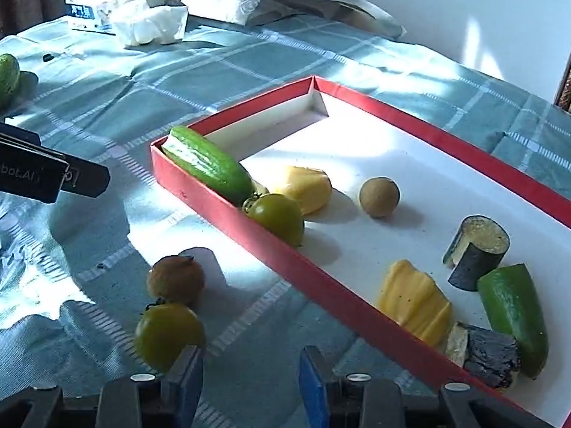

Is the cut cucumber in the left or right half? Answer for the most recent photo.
left

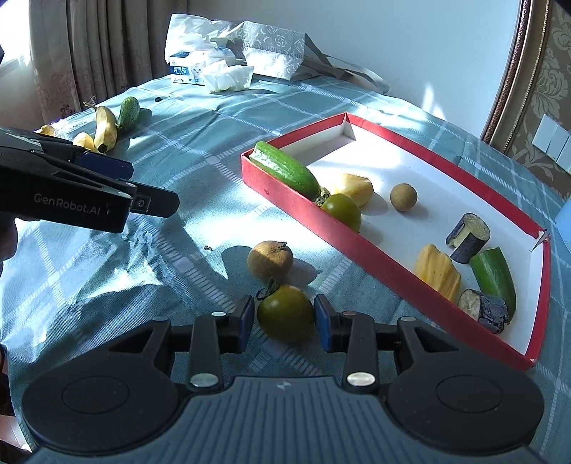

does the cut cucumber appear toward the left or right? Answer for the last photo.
right

